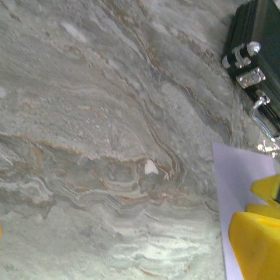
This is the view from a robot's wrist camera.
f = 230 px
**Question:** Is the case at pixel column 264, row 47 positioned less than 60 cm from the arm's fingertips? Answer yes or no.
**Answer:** Yes.

